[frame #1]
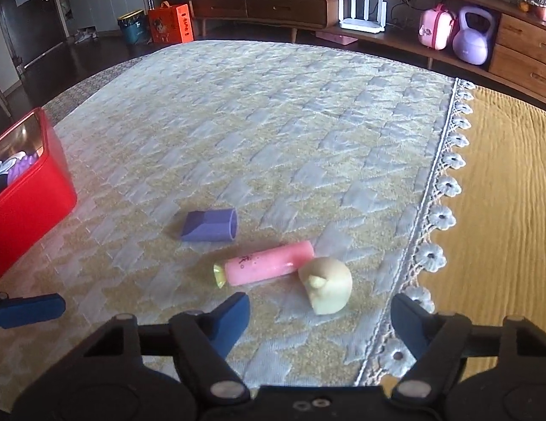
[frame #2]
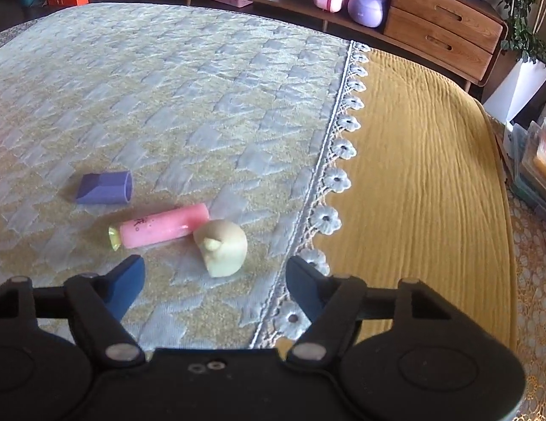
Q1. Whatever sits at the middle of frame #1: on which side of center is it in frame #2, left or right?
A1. left

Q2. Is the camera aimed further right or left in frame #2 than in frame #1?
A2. right

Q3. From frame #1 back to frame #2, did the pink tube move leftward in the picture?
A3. yes

